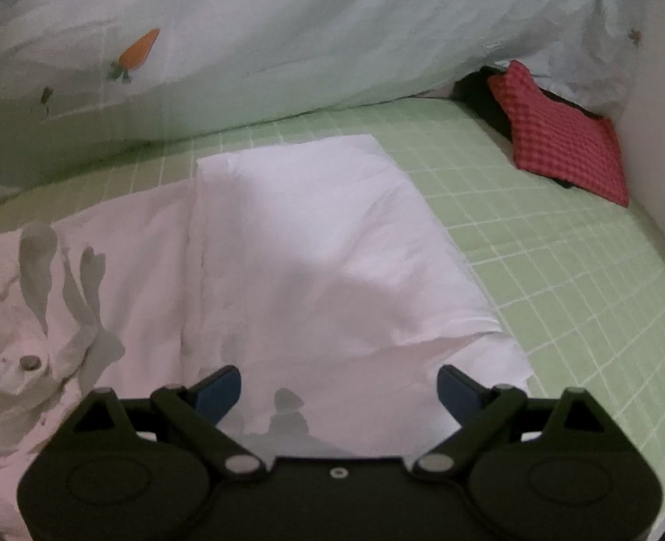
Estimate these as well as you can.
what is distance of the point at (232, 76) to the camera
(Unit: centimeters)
roughly 31.3 cm
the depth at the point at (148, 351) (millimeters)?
roughly 193 mm
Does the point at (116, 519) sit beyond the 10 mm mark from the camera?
yes
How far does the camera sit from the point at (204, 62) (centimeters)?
roughly 28.4 cm
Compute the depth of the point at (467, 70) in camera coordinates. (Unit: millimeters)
roughly 448 mm
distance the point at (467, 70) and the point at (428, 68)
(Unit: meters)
roughly 0.106 m
